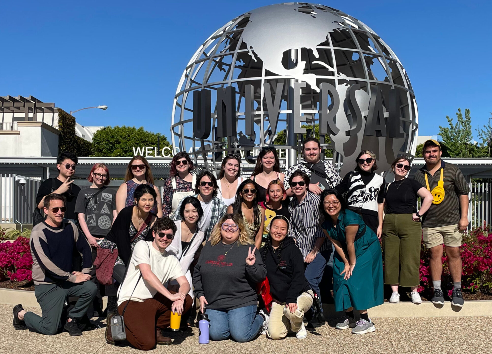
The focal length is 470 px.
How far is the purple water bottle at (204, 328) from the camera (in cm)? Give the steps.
Edges: (204, 313), (203, 343)
Physical size ≈ 30.5 cm
Size in pixels = √((204 − 203)² + (343 − 313)²) = 30 px
Distance = focal length × physical size / size in pixels = 470 × 30.5 / 30 = 477.8 cm
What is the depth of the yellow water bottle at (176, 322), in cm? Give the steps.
Edges: (175, 311), (174, 330)
Physical size ≈ 18.9 cm
Size in pixels = √((175 − 174)² + (330 − 311)²) = 19 px
Distance = focal length × physical size / size in pixels = 470 × 18.9 / 19 = 467.5 cm
